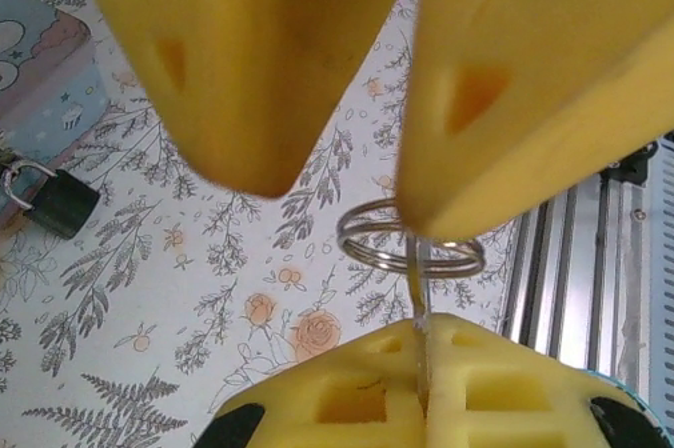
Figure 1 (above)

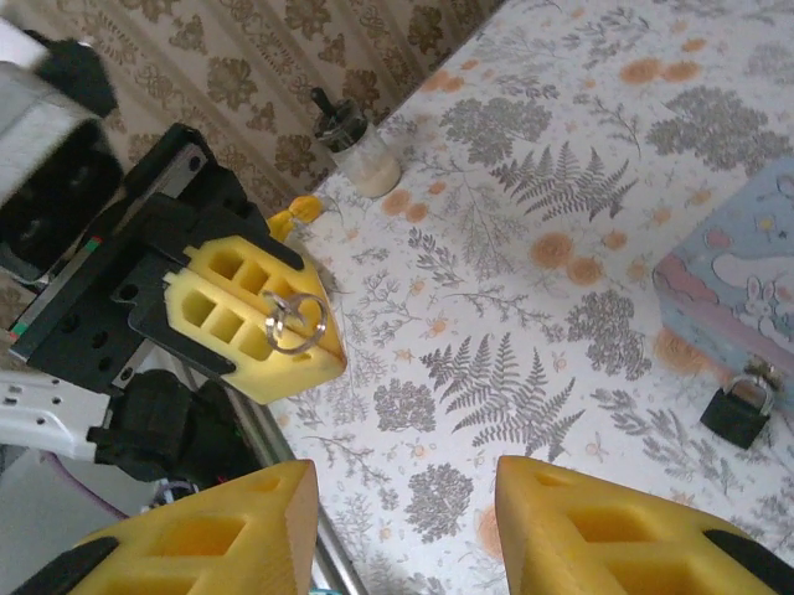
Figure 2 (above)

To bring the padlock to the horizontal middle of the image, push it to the left.
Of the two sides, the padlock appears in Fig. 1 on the left.
